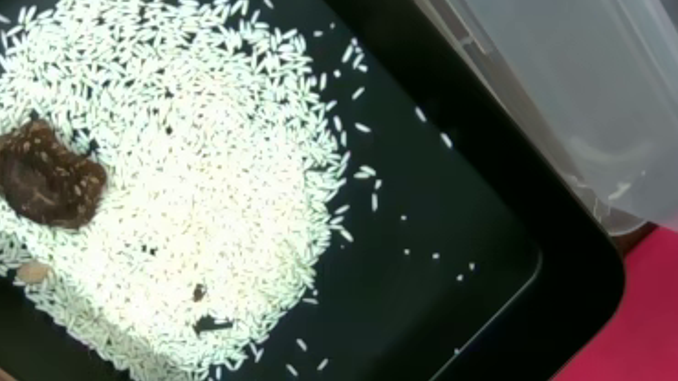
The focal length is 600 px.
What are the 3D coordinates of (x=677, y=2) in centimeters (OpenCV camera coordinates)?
(13.9, -7.7, 27.3)

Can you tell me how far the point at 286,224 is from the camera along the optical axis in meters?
0.25

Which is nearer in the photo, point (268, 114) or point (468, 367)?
point (268, 114)

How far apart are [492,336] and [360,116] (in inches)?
4.70

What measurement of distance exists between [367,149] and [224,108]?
0.06 meters

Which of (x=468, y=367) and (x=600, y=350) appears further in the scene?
(x=600, y=350)

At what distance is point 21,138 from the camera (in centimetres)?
20.4

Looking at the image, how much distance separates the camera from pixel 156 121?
22.5 centimetres

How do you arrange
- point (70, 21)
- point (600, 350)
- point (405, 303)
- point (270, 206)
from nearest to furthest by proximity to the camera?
point (70, 21), point (270, 206), point (405, 303), point (600, 350)

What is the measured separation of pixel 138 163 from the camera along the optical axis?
225mm

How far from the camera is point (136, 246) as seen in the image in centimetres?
22.9

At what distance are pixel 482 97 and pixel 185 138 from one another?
11.0 cm

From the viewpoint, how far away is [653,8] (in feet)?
0.50

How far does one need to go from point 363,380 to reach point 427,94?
129 mm

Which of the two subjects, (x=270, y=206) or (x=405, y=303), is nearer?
(x=270, y=206)

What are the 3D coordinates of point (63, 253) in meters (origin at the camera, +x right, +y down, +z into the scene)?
(-0.109, 0.025, 0.222)

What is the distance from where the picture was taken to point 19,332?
0.21 meters

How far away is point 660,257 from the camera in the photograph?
0.30 metres

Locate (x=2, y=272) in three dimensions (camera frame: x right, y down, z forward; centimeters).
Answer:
(-13.2, 3.2, 21.8)

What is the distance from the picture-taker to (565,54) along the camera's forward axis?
22.5 cm

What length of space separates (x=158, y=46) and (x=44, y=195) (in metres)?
0.07

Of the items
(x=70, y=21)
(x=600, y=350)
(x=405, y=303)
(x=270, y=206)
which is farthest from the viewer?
(x=600, y=350)

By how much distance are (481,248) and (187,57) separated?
0.15m
